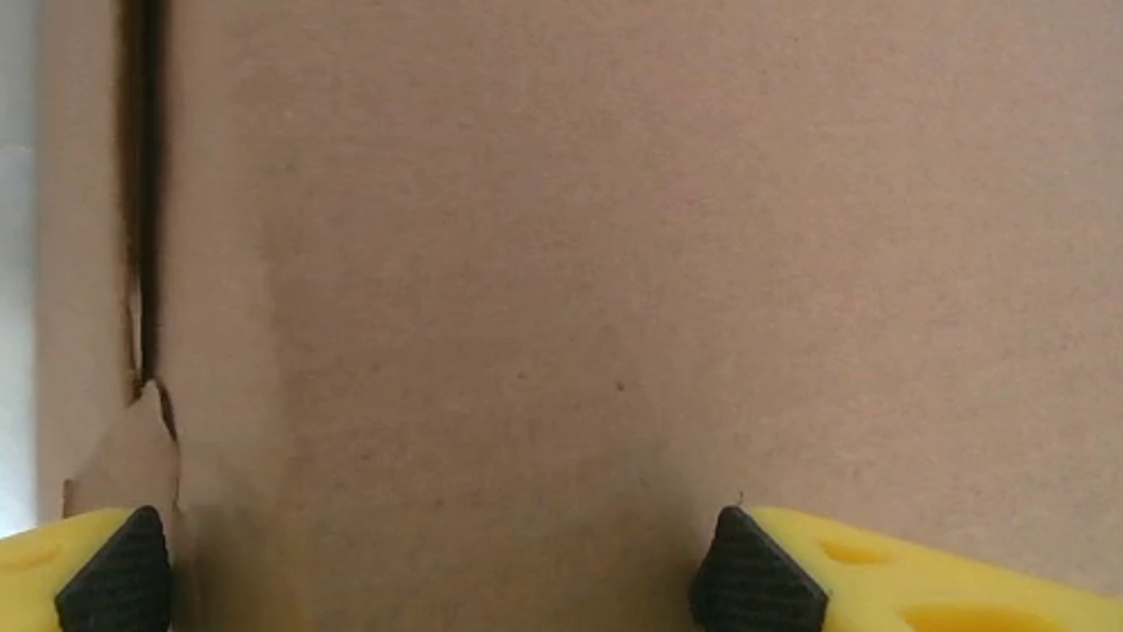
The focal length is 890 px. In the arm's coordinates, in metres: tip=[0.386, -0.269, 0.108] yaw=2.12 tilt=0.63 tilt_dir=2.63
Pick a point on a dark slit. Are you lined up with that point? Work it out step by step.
Dark slit: at (141, 12)
Going straight down, the gripper lands at: (438, 554)
Gap right in the picture ≈ -0.016 m
Gap up in the picture ≈ 0.058 m
Picture right, in the arm's axes = (cos(yaw), sin(yaw)) = (cos(2.12), sin(2.12)) = (-0.522, 0.853)
Picture up, in the arm's axes = (-sin(yaw), cos(yaw)) = (-0.853, -0.522)
Move = gap right × picture right + gap up × picture up = -0.016 × (-0.522, 0.853) + 0.058 × (-0.853, -0.522) = (-0.041, -0.044) m
Target = tip + move = (0.386, -0.269) + (-0.041, -0.044) = (0.345, -0.313) m
Distance to move = √((-0.041)² + (-0.044)²) = 0.060 m
Lined up (within 0.02 m)? 0.060 ≥ 0.02, so no
